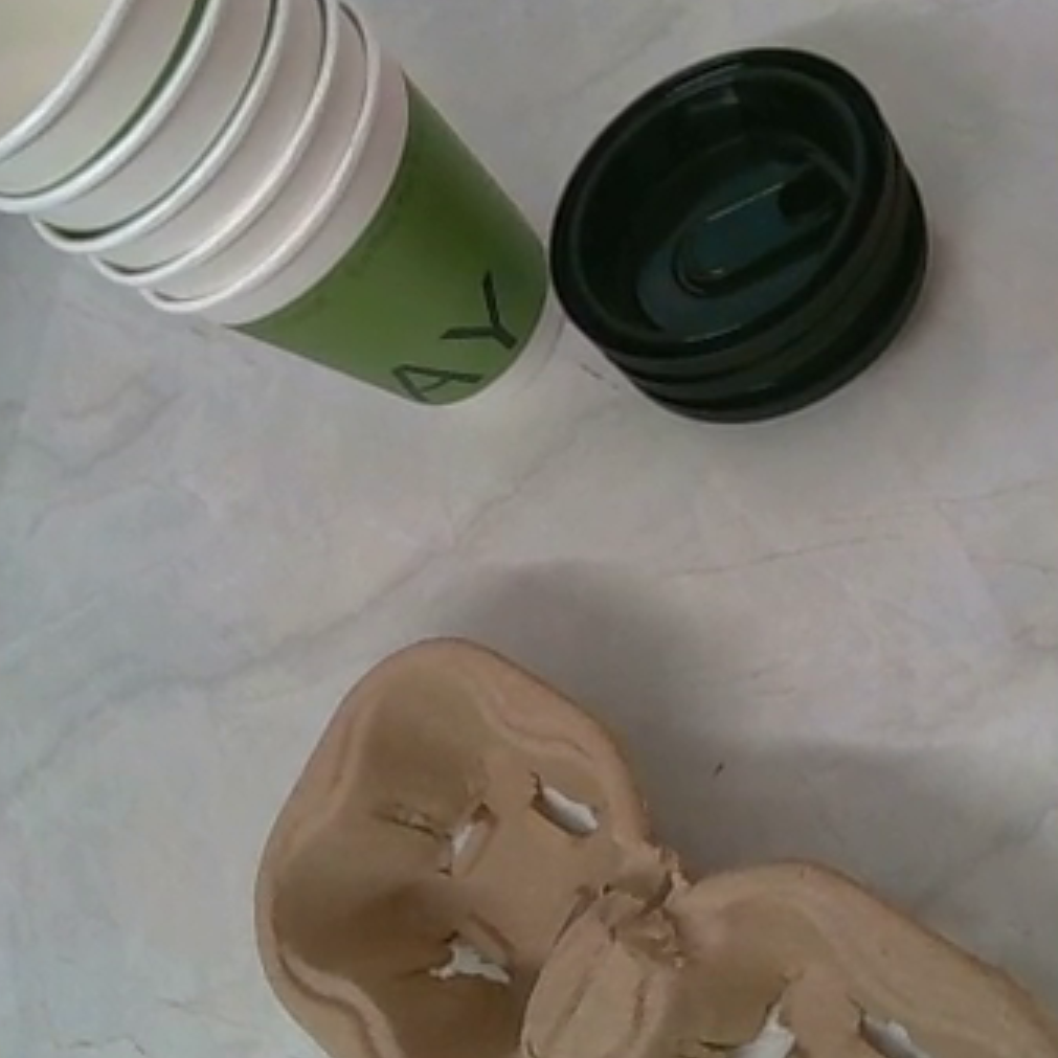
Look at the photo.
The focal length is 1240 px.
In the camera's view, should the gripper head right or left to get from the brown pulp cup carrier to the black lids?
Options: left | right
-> right
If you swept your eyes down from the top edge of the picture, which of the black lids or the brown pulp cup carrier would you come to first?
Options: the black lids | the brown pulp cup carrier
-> the black lids
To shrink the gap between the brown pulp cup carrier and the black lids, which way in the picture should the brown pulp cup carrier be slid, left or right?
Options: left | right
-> right
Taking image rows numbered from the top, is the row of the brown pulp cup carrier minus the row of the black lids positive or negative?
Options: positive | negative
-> positive
